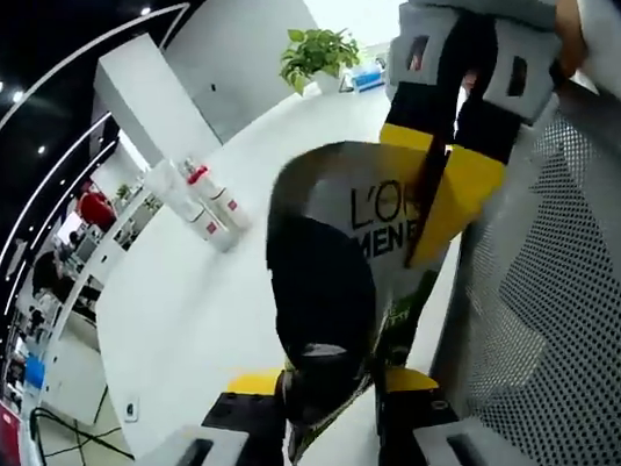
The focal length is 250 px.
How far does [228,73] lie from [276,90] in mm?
759

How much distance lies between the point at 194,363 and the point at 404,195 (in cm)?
31.2

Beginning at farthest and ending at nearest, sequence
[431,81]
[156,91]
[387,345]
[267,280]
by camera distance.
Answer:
1. [156,91]
2. [267,280]
3. [387,345]
4. [431,81]

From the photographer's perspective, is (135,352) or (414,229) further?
(135,352)

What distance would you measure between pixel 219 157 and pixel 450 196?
3.733 ft

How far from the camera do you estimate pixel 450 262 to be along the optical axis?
0.660 ft

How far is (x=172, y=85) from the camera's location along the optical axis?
2.148 meters

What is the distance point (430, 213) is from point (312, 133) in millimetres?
626

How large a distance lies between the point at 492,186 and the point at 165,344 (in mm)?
427

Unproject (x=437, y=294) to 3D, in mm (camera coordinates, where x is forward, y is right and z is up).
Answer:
(187, 109, -52)

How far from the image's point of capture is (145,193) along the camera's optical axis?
7.300ft

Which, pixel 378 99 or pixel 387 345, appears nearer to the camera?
pixel 387 345

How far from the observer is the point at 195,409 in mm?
205

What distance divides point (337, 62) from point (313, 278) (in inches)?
43.97

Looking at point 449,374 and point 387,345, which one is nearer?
point 387,345

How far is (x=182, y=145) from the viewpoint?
7.952 feet

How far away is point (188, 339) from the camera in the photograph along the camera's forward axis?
0.961 feet

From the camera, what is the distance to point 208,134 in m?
2.668

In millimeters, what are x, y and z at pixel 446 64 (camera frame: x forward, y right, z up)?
(71, 53, 71)

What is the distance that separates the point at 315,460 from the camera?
5.08 inches

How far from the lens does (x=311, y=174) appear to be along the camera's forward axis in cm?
5.7

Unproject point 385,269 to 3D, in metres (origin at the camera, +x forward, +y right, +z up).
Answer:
(0.077, 0.025, -0.012)

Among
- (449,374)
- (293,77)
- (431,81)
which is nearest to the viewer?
(431,81)
